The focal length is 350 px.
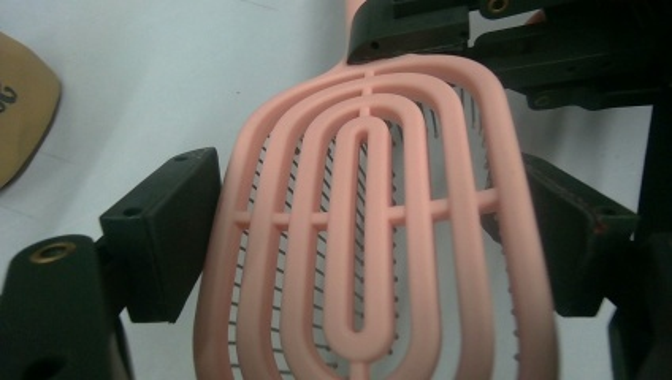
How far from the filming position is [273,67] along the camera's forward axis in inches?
7.30

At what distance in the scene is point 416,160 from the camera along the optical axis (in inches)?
3.15

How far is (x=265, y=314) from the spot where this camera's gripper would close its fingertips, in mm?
50

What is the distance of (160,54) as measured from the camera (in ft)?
0.61

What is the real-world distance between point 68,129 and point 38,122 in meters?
0.01

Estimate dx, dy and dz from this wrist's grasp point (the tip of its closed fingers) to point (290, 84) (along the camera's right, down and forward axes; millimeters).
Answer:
(-29, -52, 75)

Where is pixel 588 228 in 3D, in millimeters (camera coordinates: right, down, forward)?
(48, 7, 65)

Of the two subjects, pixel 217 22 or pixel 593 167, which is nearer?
pixel 593 167

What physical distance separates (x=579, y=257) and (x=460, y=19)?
0.07m

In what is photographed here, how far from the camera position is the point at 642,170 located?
0.17 meters

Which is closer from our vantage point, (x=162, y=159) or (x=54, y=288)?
(x=54, y=288)

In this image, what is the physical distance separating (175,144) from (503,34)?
0.15m

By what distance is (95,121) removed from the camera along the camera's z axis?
0.583 feet

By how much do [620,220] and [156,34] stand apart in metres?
0.22

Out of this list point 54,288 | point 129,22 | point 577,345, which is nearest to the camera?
point 54,288

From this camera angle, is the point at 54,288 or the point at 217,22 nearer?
the point at 54,288

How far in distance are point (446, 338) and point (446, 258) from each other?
3.4 cm

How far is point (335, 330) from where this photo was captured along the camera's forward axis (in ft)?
0.24

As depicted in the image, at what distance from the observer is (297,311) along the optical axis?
0.07 meters

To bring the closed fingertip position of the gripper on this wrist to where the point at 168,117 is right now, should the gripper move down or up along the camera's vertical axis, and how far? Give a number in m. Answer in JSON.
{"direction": "up", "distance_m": 0.033}

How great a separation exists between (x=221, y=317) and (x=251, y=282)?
1.0 centimetres

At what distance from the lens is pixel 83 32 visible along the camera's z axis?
0.626 ft

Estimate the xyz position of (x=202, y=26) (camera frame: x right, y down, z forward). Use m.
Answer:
(-0.075, -0.092, 0.192)

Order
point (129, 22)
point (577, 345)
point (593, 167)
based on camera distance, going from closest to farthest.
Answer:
point (577, 345) < point (593, 167) < point (129, 22)

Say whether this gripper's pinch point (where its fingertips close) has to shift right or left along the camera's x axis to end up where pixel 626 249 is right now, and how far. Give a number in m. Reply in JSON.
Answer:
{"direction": "right", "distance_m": 0.051}

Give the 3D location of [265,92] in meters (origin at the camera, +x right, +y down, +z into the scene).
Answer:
(-0.037, -0.052, 0.182)

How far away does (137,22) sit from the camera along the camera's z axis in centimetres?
19.2
